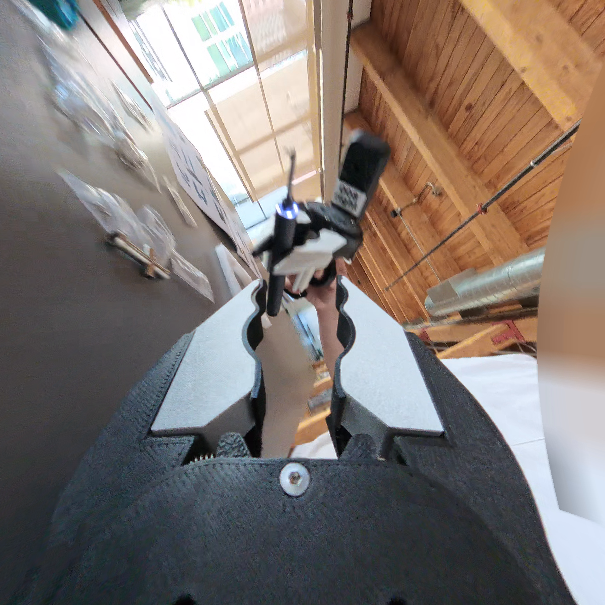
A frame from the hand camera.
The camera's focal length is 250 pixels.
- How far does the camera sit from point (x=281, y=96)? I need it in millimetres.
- 3801 mm
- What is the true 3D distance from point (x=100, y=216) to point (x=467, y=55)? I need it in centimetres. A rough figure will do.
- 347 cm
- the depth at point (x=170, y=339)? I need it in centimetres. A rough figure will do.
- 17 cm
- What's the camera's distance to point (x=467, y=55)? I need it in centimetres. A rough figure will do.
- 230 cm
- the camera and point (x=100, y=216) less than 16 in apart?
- Yes
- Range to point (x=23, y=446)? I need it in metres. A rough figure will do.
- 0.07 m
